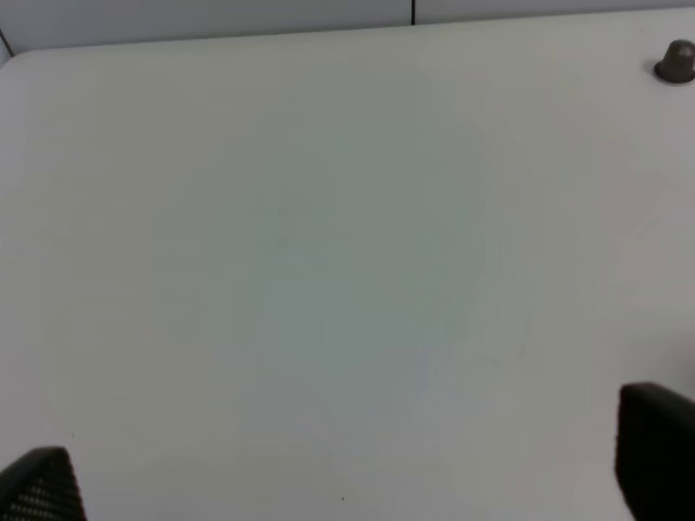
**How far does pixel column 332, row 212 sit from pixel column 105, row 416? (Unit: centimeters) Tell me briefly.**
Roughly 20.7cm.

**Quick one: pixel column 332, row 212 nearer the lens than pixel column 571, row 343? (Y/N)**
N

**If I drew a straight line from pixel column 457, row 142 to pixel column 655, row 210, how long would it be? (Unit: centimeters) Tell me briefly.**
Roughly 15.2cm in a straight line.

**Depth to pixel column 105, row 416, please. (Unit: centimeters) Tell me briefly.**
Roughly 39.1cm from the viewpoint.

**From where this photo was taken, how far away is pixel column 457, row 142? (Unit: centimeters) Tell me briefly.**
Somewhere near 52.6cm.

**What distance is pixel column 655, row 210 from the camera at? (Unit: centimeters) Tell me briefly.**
It's roughly 46.5cm from the lens.

